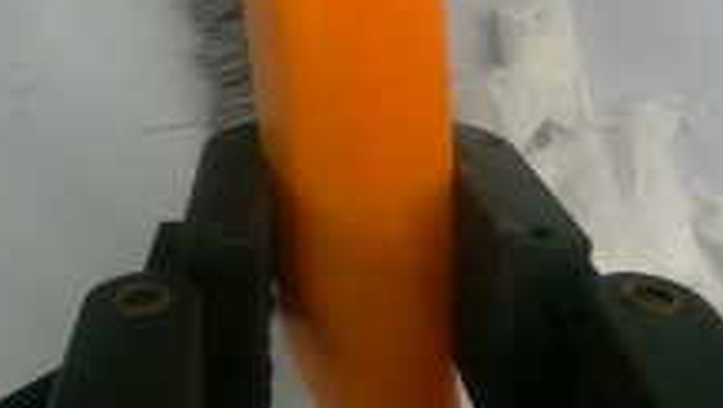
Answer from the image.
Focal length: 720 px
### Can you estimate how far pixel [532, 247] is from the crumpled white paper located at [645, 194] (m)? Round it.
0.10 meters

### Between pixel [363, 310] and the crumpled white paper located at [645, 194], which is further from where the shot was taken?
The crumpled white paper located at [645, 194]

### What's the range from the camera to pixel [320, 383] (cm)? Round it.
10 centimeters

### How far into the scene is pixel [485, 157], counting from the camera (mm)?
94 millimeters

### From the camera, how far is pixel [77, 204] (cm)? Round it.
17 centimeters

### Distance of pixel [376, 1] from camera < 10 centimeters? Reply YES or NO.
YES

